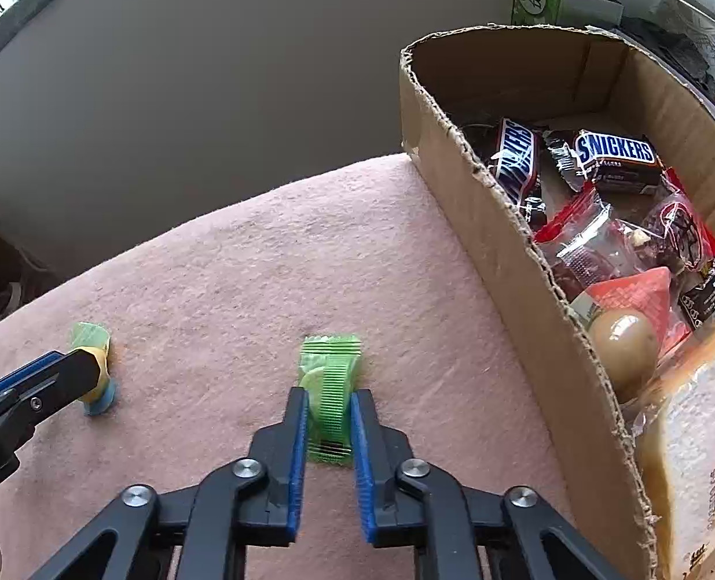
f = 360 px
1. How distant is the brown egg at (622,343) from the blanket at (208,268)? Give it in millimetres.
About 168 millimetres, straight-line.
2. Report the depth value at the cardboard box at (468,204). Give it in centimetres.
Looks like 11.4 centimetres.
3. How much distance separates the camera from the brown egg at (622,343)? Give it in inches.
About 3.2 inches from the camera.
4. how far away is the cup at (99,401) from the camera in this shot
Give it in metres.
It's roughly 0.132 metres from the lens.
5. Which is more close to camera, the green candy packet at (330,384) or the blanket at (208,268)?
That's the green candy packet.
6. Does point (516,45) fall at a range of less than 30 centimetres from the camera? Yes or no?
Yes
